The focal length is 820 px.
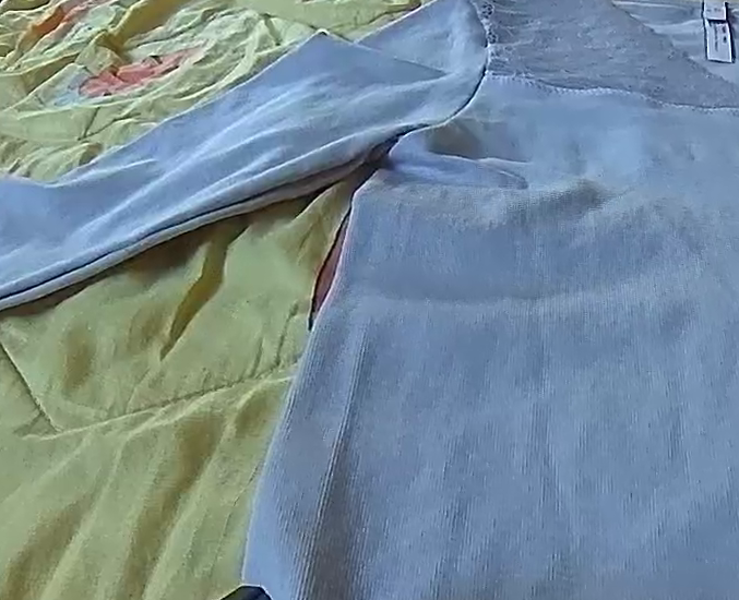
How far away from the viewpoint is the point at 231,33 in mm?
467

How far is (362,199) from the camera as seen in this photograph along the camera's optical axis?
0.897ft

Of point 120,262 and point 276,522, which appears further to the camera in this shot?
point 120,262

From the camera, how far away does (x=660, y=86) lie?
322mm

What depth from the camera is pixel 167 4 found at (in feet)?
1.780

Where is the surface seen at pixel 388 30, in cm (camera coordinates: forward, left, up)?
(41.3, -0.5, 14.1)

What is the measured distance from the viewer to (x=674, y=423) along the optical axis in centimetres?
19.2

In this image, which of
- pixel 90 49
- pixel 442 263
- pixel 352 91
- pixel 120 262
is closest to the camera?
pixel 442 263

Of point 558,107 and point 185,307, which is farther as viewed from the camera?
point 558,107

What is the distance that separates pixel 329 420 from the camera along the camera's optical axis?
8.41 inches

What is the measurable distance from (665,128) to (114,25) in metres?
0.383

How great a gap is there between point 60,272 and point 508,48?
0.223 meters

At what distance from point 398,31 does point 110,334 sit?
0.752 feet

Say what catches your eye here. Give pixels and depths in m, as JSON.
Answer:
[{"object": "yellow quilt", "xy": [6, 459], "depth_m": 0.232}]

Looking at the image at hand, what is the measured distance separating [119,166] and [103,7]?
0.897 ft

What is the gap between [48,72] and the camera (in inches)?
18.67

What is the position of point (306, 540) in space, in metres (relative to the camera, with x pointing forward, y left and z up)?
(0.186, 0.016, -0.056)

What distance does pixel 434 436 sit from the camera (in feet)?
0.671
